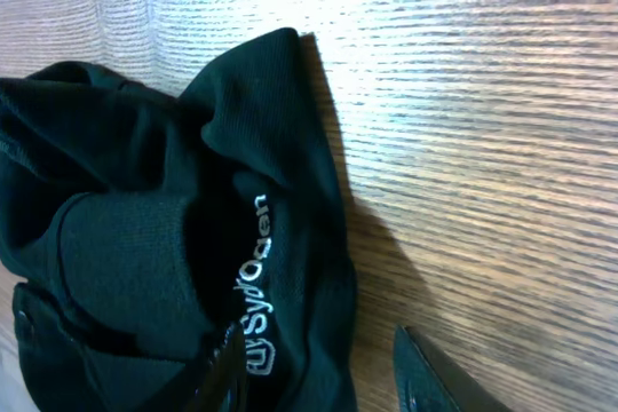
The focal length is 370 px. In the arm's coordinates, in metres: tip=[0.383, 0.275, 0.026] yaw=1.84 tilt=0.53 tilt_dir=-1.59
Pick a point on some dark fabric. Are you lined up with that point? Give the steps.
Dark fabric: at (160, 200)
Going straight down, the gripper lands at: (382, 281)
Error right in the picture ≈ -0.050 m
Error up in the picture ≈ 0.032 m
Picture right, in the arm's axes = (cos(yaw), sin(yaw)) = (cos(1.84), sin(1.84)) = (-0.266, 0.964)
Picture up, in the arm's axes = (-sin(yaw), cos(yaw)) = (-0.964, -0.266)
Move = error right × picture right + error up × picture up = -0.050 × (-0.266, 0.964) + 0.032 × (-0.964, -0.266) = (-0.018, -0.057) m
Target = tip + move = (0.383, 0.275) + (-0.018, -0.057) = (0.365, 0.218) m
Distance to move = √((-0.018)² + (-0.057)²) = 0.060 m
Lined up (within 0.02 m)? 0.060 ≥ 0.02, so no
